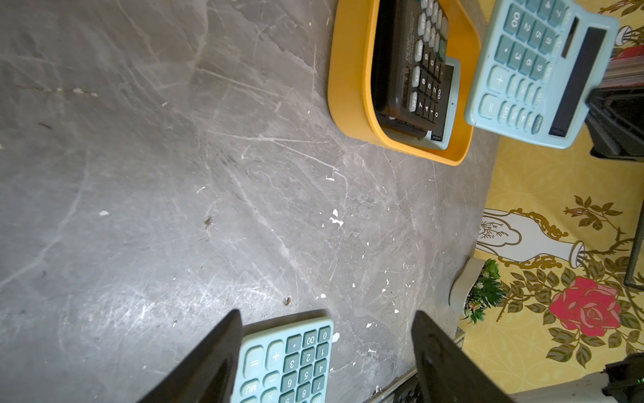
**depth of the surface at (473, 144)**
Approximately 0.521 m.

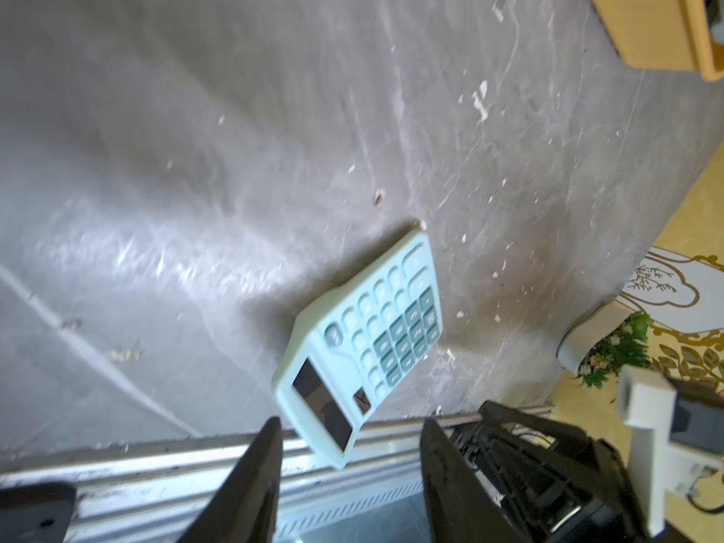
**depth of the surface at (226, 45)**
Approximately 0.123 m.

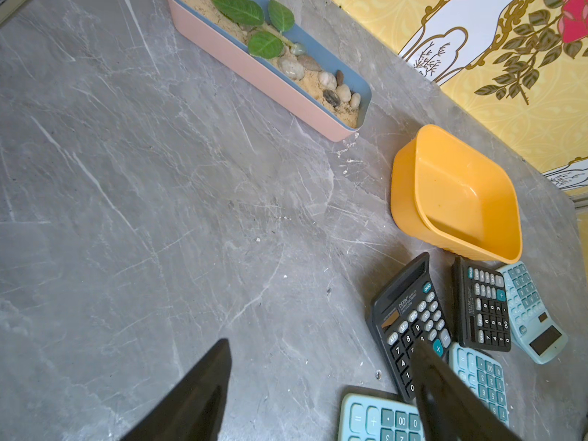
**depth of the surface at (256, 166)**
Approximately 0.304 m.

